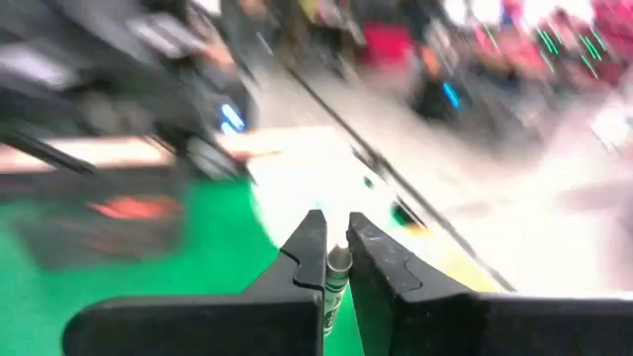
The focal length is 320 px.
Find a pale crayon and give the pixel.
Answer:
(334, 282)

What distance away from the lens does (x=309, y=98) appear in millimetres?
3614

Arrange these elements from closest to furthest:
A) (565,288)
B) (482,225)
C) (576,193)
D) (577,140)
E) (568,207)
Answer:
(565,288), (482,225), (568,207), (576,193), (577,140)

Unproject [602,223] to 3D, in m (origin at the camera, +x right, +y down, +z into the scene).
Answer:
(2.055, 0.346, 2.265)

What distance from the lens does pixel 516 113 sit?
2.83 metres

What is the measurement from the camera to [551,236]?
2.05 metres

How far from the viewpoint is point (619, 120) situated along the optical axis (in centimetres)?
357.0

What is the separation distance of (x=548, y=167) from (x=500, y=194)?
91.8 centimetres

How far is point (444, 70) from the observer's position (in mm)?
3608

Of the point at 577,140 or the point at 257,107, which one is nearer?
the point at 257,107

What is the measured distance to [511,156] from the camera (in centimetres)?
304.2

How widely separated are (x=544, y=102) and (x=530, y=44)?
23.87 inches

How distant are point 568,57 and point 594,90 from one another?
1.520ft

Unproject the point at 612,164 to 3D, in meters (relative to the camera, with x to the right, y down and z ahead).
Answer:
(2.972, -0.107, 3.166)

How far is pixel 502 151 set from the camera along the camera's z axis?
3104mm

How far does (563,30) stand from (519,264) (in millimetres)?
2571

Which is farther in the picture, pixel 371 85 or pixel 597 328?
pixel 371 85

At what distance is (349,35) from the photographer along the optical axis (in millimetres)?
4335
